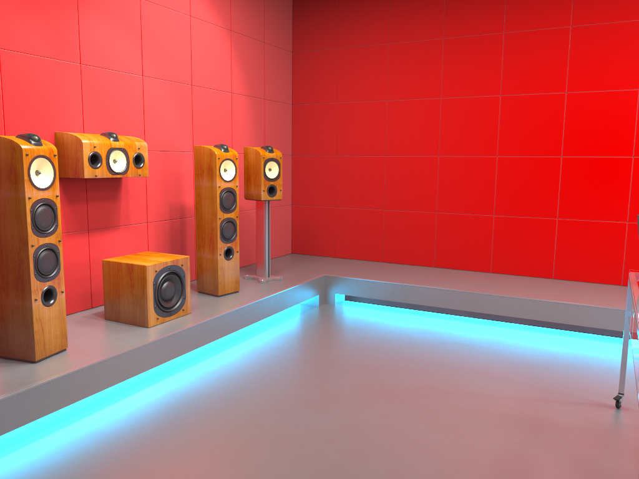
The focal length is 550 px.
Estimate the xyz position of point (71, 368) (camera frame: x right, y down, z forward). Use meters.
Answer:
(-1.12, 0.58, 2.50)

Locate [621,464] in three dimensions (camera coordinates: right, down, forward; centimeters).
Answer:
(121, 90, 222)

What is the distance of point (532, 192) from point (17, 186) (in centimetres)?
375

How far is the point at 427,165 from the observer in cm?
494

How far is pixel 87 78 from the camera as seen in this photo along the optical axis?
3354mm

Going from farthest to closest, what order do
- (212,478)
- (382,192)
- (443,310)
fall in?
1. (382,192)
2. (443,310)
3. (212,478)

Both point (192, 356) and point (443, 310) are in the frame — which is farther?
point (443, 310)

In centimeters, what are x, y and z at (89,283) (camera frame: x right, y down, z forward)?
(-144, 28, 348)

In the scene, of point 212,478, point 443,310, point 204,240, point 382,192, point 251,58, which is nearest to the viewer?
point 212,478

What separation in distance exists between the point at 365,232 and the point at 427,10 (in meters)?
2.03

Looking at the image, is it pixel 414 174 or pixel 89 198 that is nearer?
pixel 89 198

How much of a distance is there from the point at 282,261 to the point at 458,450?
10.4 feet

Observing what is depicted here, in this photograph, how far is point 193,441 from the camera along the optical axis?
2356 millimetres

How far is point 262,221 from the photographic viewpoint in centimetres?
434

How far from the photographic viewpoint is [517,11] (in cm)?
445

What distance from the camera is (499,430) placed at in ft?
8.15

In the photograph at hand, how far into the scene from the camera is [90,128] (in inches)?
134

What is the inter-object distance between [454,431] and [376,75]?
351 centimetres

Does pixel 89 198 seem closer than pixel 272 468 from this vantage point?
No

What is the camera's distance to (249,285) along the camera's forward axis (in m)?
4.20

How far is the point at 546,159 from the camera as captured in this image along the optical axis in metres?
4.48

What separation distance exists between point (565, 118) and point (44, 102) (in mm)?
3721

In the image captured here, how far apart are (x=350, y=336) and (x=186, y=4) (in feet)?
8.82
